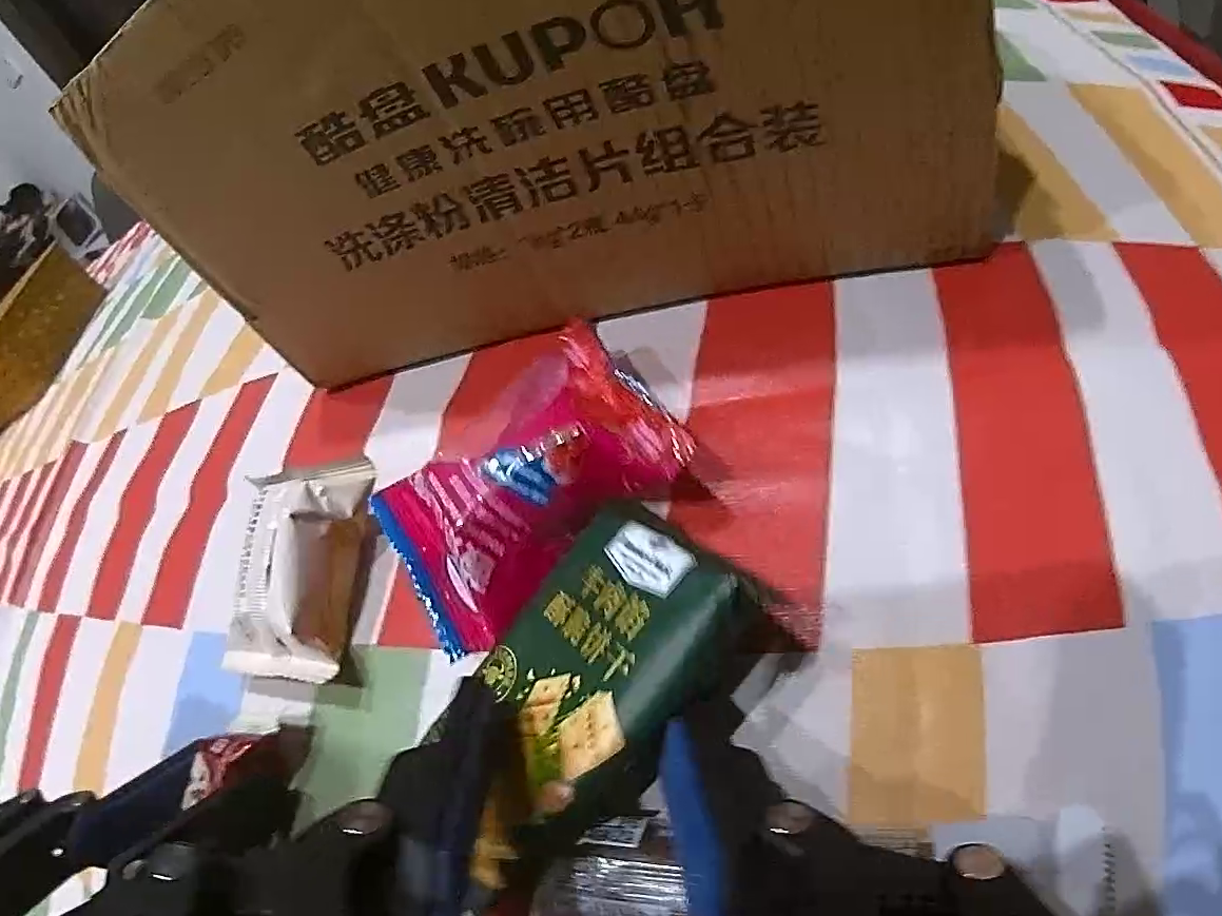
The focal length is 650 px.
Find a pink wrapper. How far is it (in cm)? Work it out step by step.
Pixel: (486, 524)
Edges: (414, 587), (640, 385)
Span in pixels = sqrt((640 - 414)**2 + (587 - 385)**2) = 303 px
Physical span ~ 6.6 cm
Distance from the camera = focal length * physical span / span in pixels = 650 * 6.6 / 303 = 14.2 cm
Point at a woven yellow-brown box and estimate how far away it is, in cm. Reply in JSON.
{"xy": [28, 334], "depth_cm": 45.6}
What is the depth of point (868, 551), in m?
0.13
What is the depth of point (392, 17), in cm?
10.1
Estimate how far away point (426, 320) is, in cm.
19.2
